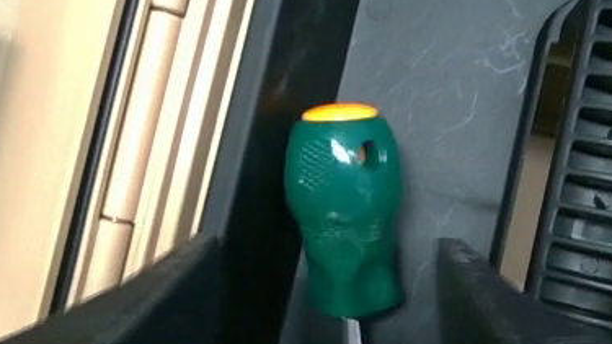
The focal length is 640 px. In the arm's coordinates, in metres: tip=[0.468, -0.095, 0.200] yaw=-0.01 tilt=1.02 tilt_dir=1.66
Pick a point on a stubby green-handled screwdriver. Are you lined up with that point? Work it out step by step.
Stubby green-handled screwdriver: at (345, 160)
Spot straight below the gripper: (351, 253)
Offset right in the picture ≈ 0.000 m
Offset up in the picture ≈ 0.026 m
Picture right, in the arm's axes = (cos(yaw), sin(yaw)) = (cos(-0.01), sin(-0.01)) = (1.000, -0.010)
Picture up, in the arm's axes = (-sin(yaw), cos(yaw)) = (0.010, 1.000)
Move = offset right · picture right + offset up · picture up = 0.000 · (1.000, -0.010) + 0.026 · (0.010, 1.000) = (0.000, 0.026) m
Goal = tip + move = (0.468, -0.095) + (0.000, 0.026) = (0.468, -0.069) m
Distance to move = √(0.000² + 0.026²) = 0.026 m
Lined up (within 0.02 m)? 0.026 ≥ 0.02, so no
